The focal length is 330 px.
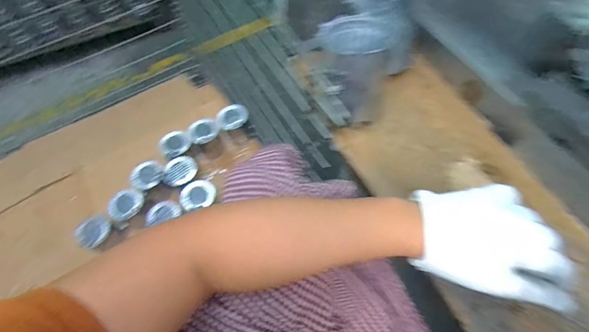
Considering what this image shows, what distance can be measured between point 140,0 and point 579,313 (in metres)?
1.734

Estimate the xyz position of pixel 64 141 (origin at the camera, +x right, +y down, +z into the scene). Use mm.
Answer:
(-1000, -107, 1357)

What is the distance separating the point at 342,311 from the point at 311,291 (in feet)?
0.222

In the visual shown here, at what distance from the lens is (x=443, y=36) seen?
0.492 meters

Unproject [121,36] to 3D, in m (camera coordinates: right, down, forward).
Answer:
(-0.884, -0.658, 1.609)

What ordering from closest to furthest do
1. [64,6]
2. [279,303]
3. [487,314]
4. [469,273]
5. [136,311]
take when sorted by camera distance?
[136,311]
[469,273]
[279,303]
[487,314]
[64,6]

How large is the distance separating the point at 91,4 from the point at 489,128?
1.610 meters

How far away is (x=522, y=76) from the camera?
43.2cm

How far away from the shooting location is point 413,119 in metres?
0.491

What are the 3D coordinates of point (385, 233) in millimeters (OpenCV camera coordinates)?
(82, 62, 303)

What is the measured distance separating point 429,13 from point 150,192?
0.799 m

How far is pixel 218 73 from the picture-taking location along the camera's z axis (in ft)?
4.063

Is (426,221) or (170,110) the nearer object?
(426,221)

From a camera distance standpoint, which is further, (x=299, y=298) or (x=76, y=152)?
(x=76, y=152)

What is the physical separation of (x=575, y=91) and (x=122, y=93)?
1.544 metres

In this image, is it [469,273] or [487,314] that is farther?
[487,314]

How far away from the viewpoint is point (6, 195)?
49.37 inches

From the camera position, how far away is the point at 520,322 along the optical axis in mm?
367

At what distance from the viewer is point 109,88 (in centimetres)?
142.6

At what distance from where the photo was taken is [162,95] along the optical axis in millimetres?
1455

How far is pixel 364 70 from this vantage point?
1.424 feet

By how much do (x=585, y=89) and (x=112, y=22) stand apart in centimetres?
172.5

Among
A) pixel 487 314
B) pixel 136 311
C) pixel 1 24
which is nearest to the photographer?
pixel 136 311
